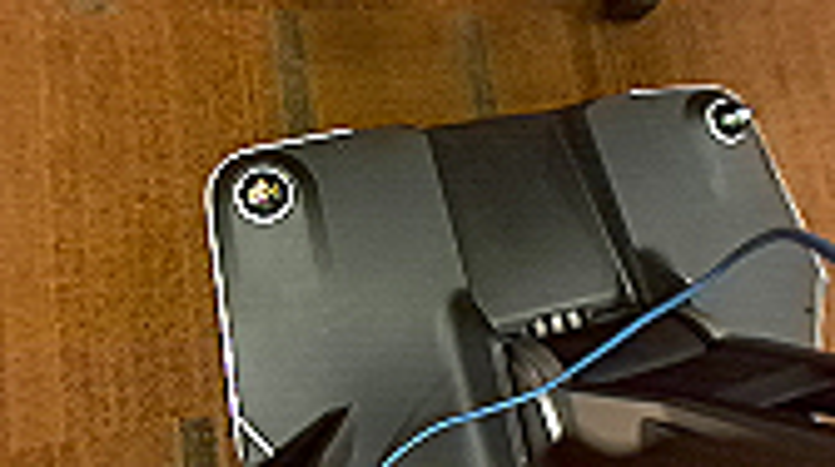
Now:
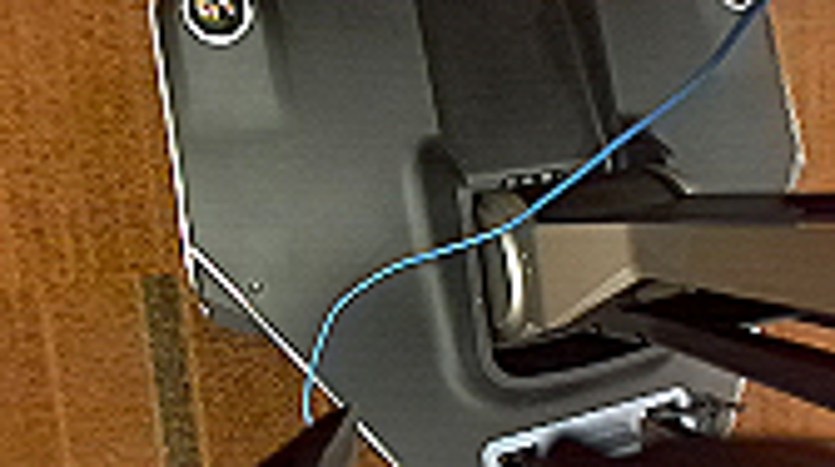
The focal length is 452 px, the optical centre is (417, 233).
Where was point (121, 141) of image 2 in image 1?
[167, 290]
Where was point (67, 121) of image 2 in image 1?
[120, 276]
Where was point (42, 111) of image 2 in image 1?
[98, 268]
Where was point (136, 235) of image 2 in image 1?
[177, 380]
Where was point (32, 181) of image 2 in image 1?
[85, 334]
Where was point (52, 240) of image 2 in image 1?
[98, 391]
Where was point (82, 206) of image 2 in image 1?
[128, 355]
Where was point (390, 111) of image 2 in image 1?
[420, 269]
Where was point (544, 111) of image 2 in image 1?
[563, 252]
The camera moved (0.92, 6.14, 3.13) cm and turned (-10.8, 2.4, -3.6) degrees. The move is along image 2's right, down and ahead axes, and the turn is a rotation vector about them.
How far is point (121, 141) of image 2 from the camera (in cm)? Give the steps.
In image 1: (167, 290)
Lens distortion: small
Corrected for the turn = (167, 290) rotated by (10.8, -2.4, 3.6) degrees = (142, 188)
Parallax in y = 188 - 141 = 47 px
Pixels from centre = 188 - 233 = -45 px
Depth = (focal length · move down - pixels from centre · move ahead) / parallax = (452 · 6.14 - (-45) · 3.13) / 47 = (2775.28 - (-140.85)) / 47 = 2916.13 / 47 = 62.0 cm
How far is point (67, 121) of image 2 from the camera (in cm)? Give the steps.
In image 1: (120, 276)
Lens distortion: small
Corrected for the turn = (120, 276) rotated by (10.8, -2.4, 3.6) degrees = (91, 171)
Parallax in y = 171 - 121 = 50 px
Pixels from centre = 171 - 233 = -62 px
Depth = (focal length · move down - pixels from centre · move ahead) / parallax = (452 · 6.14 - (-62) · 3.13) / 50 = (2775.28 - (-194.06)) / 50 = 2969.34 / 50 = 59.4 cm
